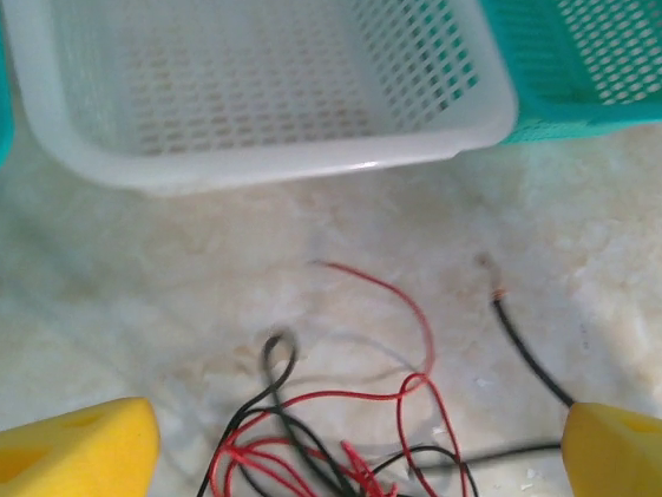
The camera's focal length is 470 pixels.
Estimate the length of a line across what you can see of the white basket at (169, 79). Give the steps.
Actual span ≈ 26.2 cm
Opposite edges: (19, 80), (509, 80)
Span in pixels = 509 - 19 = 490 px
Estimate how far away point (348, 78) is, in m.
0.377
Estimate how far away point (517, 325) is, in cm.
37.2
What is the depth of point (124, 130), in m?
0.292
